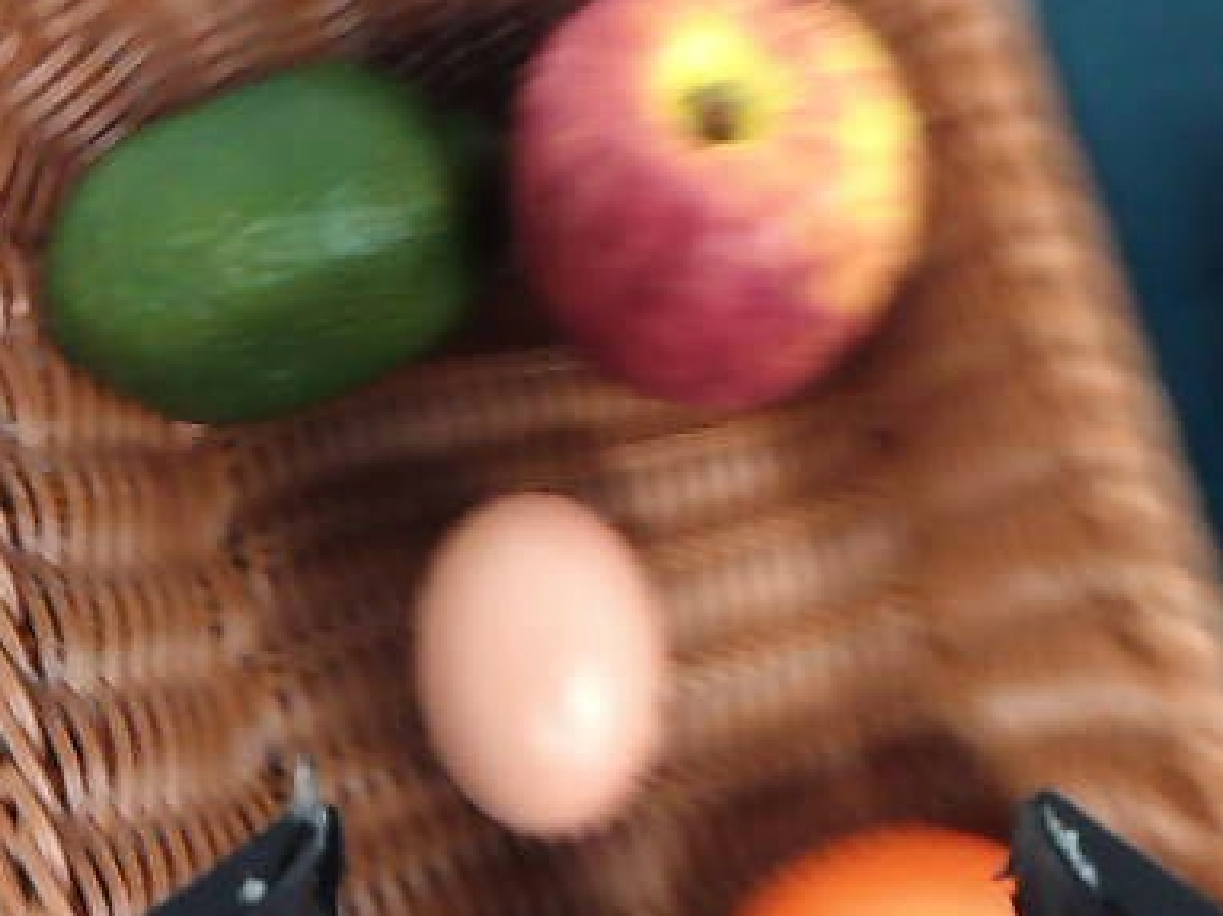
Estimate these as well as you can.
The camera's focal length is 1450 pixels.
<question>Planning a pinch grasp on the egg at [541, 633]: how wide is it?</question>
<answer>43 mm</answer>
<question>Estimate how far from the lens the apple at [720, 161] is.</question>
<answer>231 mm</answer>
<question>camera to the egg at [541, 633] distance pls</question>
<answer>247 mm</answer>
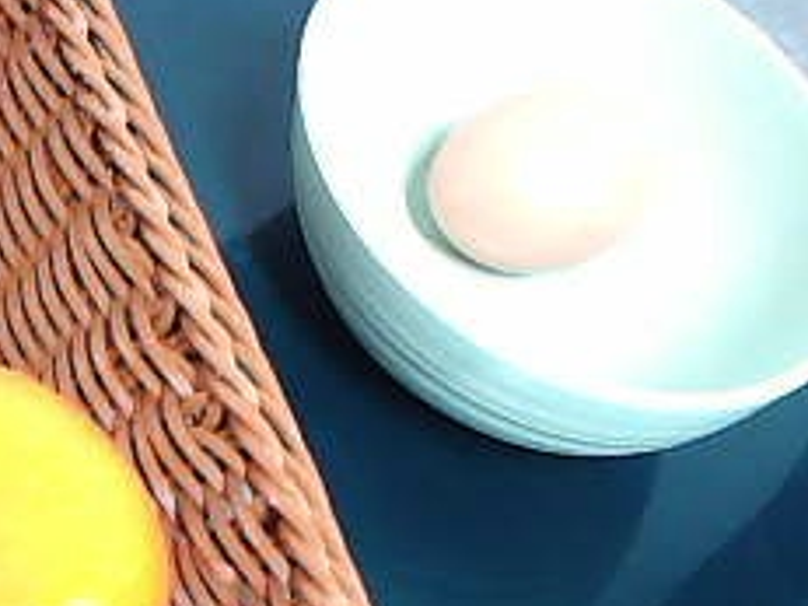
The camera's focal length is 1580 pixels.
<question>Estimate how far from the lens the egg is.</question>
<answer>396 mm</answer>
